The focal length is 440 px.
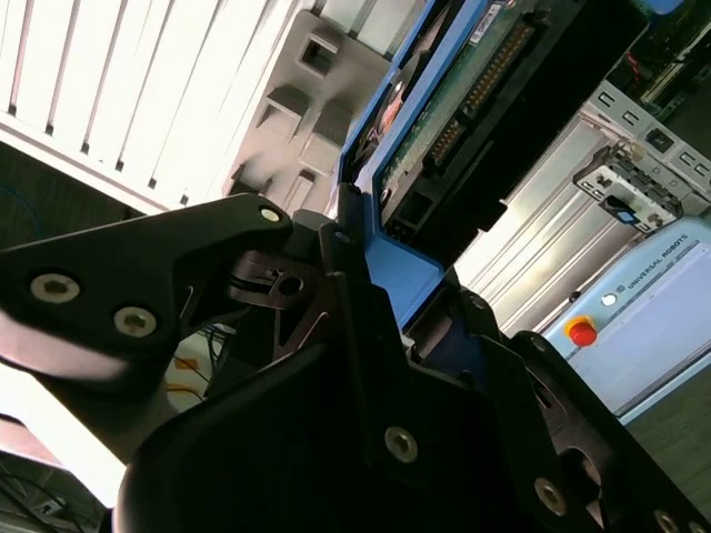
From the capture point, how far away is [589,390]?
0.370 feet

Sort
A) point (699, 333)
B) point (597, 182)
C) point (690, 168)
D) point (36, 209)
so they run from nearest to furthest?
1. point (690, 168)
2. point (597, 182)
3. point (699, 333)
4. point (36, 209)

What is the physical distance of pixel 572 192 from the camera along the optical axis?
49.1 centimetres

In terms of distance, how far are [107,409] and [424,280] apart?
0.302 feet

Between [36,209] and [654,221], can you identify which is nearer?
[654,221]

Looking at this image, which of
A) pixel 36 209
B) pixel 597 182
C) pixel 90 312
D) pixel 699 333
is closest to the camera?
pixel 90 312

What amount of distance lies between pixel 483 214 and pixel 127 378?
102mm

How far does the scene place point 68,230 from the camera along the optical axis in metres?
1.481

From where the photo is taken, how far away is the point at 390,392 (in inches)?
2.96

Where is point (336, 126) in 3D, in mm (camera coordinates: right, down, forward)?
(-16, -121, 387)

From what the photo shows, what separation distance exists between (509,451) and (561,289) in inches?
21.17

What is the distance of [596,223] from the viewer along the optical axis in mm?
510

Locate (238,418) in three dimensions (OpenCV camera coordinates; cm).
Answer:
(-1.7, 2.3, 6.5)

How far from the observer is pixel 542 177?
0.483 meters

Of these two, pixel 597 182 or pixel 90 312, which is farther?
pixel 597 182

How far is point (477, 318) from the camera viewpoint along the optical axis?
0.123 m

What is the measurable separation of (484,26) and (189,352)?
1600mm

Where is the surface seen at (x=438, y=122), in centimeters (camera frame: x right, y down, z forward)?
(2.5, -4.2, 13.1)

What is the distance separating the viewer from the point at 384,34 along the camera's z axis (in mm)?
416

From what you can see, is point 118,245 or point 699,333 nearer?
point 118,245

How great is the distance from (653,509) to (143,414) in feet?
0.317

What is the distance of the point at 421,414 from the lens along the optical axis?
0.244 feet

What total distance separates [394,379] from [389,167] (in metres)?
0.097
